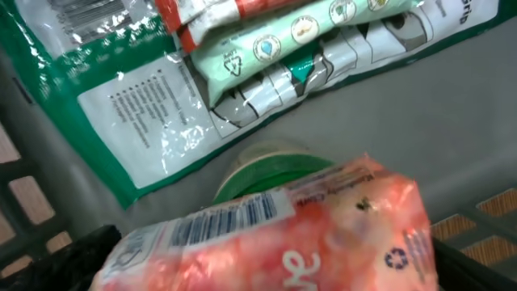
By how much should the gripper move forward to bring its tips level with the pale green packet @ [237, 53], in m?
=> 0.058 m or so.
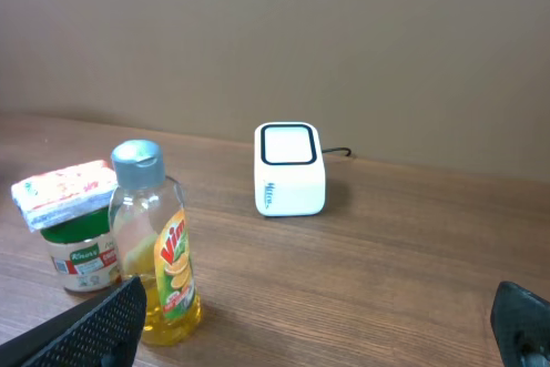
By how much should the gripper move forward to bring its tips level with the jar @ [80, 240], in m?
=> 0.178 m or so.
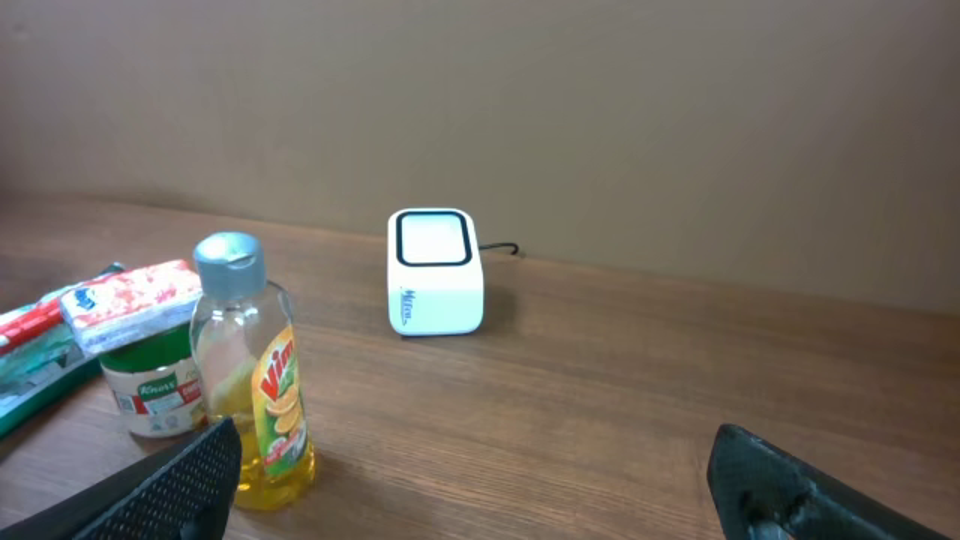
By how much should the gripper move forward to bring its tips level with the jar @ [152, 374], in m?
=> 0.178 m or so.
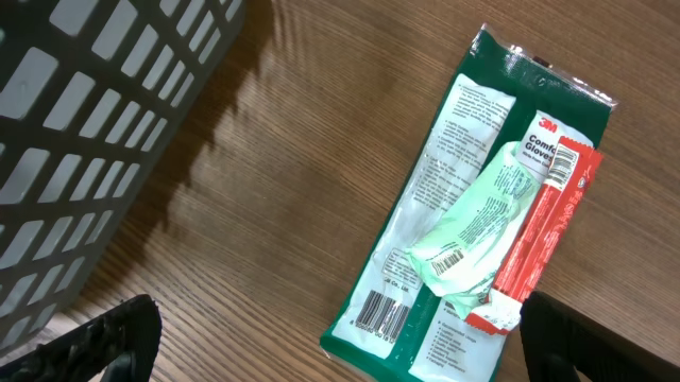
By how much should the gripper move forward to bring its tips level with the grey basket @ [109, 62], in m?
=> 0.108 m or so.
